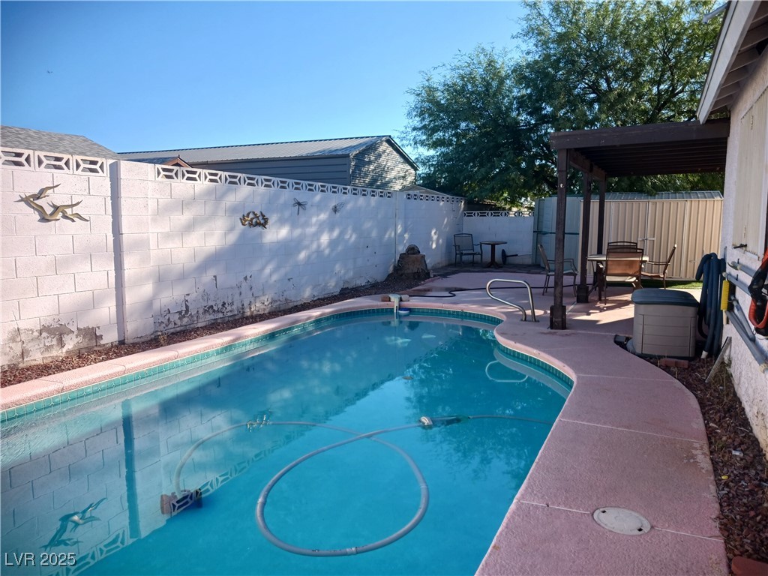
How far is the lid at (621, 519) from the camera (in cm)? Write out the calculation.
Endpoints: (593, 512), (650, 529)
True size ≈ 27.8 cm
Apparent size = sqrt((650 - 593)^2 + (529 - 512)^2) = 59 px
Focal length ≈ 600 px
Depth = focal length * true size / apparent size = 600 * 27.8 / 59 = 282.7 cm
